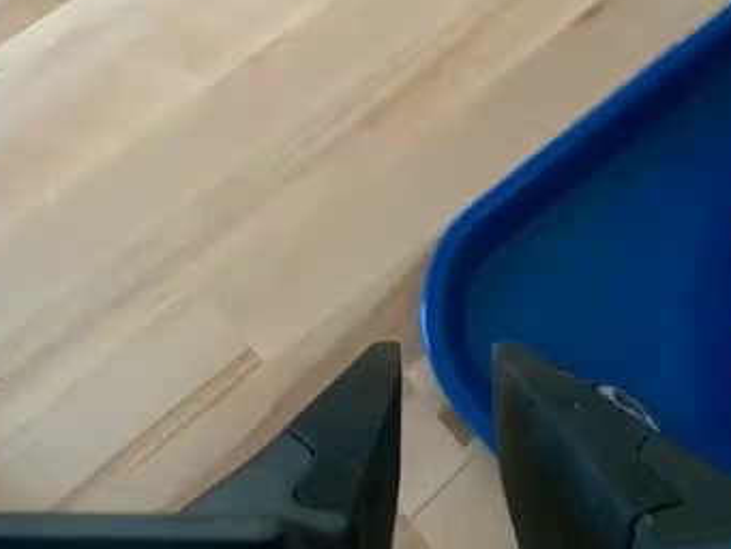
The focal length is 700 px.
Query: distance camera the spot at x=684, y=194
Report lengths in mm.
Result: 349
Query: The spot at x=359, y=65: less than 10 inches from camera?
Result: Nope
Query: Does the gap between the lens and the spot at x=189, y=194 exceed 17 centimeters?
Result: Yep
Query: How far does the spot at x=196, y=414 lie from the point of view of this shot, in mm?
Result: 329
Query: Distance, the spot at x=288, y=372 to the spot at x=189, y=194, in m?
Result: 0.103
